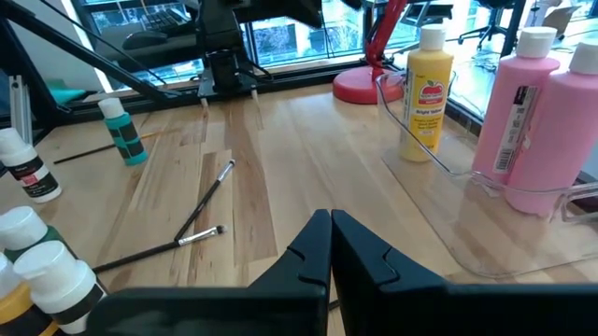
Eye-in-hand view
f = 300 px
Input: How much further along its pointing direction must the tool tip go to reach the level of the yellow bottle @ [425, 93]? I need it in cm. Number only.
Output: 26.2
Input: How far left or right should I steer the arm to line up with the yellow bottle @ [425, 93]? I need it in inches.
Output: right by 5.0
